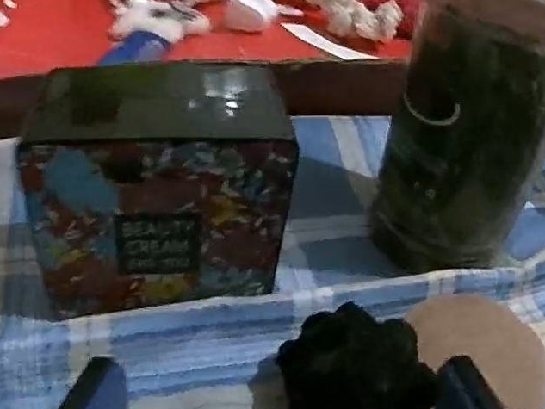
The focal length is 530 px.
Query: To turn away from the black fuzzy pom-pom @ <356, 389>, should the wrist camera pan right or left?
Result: Left.
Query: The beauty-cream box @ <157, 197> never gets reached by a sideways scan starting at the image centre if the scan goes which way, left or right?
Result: Right.
